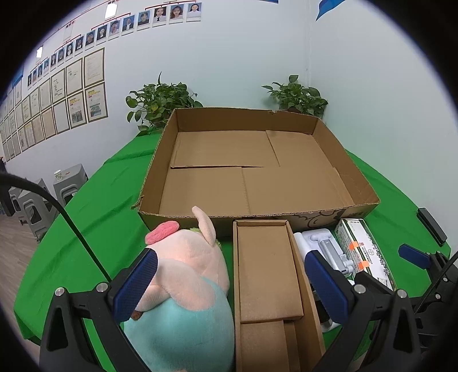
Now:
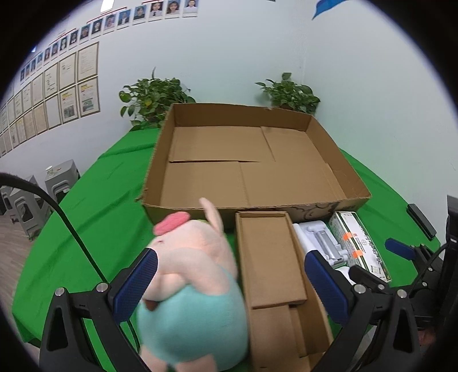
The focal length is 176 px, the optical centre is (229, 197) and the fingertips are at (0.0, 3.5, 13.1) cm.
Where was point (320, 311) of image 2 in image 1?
[316, 328]
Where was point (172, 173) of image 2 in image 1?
[173, 180]
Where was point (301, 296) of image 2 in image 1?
[297, 312]
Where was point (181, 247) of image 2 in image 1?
[167, 259]
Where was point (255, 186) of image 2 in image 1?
[257, 193]
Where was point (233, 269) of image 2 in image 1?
[223, 282]
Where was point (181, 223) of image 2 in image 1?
[170, 232]
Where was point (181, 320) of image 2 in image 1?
[162, 333]
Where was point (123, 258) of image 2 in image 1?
[122, 263]
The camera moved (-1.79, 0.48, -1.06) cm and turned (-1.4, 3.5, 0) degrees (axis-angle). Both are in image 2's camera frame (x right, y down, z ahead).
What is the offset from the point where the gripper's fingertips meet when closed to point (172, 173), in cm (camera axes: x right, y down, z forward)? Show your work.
Match in image 1: (173, 180)
Lens distortion: small
Corrected for the turn = (173, 180) rotated by (1.4, -3.5, 0) degrees = (161, 175)
Disparity in x = 161 − 172 = -11 px
Pixels from centre = 161 − 229 = -68 px
Depth = (focal length × move right − pixels from centre × move ahead) / disparity = (176 × (-1.79) − (-68) × (-1.06)) / (-11) = (-315.04 − 72.08) / (-11) = -387.12 / (-11) = 35.2 cm
Right of the camera ≈ -12.0 cm
Down from the camera ≈ -4.9 cm
Offset = (right, down, depth) − fingertips = (-12.0, -4.9, 35.2) − (0.0, 3.5, 13.1) = (-12.0, -8.4, 22.1) cm
Would the fingertips close on that exact spot? no
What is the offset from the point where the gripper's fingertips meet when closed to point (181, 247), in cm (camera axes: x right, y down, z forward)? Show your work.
Match in image 1: (167, 259)
Lens distortion: too large to triangulate
Depth ≈ 13.6 cm
Right of the camera ≈ -3.9 cm
Down from the camera ≈ 4.1 cm
Offset = (right, down, depth) − fingertips = (-3.9, 4.1, 13.6) − (0.0, 3.5, 13.1) = (-3.9, 0.6, 0.5) cm
Would the fingertips close on that exact spot? maybe
